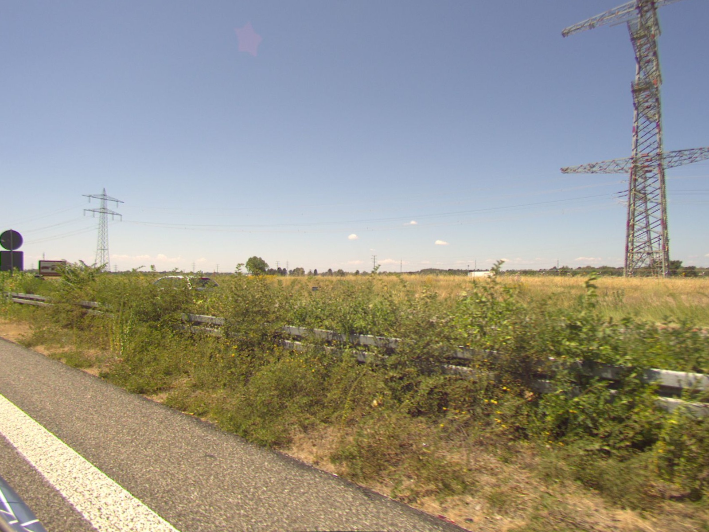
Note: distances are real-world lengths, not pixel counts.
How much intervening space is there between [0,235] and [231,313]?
14.6 metres

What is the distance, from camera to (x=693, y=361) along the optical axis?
315 centimetres

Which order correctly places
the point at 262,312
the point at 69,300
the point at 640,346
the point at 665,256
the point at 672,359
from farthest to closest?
the point at 665,256 > the point at 69,300 > the point at 262,312 > the point at 640,346 > the point at 672,359

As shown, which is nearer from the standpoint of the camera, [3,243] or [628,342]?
[628,342]

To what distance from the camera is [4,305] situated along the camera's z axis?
1475cm

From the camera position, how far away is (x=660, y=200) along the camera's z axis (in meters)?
80.8

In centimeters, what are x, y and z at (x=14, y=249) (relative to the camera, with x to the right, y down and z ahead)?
(-1298, -61, 1656)

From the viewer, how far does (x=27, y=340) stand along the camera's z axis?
31.0ft

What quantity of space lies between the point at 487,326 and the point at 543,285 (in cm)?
2963

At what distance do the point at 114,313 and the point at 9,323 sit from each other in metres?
6.49

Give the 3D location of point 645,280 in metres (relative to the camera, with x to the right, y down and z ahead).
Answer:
(19.01, 0.95, 29.37)

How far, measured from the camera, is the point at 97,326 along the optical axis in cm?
945

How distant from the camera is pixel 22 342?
365 inches

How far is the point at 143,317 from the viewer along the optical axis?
25.4 feet

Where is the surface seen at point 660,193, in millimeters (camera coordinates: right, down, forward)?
(55034, -12704, 80871)

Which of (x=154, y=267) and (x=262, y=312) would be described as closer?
(x=262, y=312)

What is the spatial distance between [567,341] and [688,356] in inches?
31.5

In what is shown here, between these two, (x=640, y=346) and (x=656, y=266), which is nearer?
(x=640, y=346)

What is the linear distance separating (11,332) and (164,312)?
5708 millimetres

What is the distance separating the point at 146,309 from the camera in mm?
7452

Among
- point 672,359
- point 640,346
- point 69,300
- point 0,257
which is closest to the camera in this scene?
point 672,359

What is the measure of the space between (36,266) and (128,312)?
8545 centimetres

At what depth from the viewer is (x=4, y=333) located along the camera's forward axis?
10.5 m
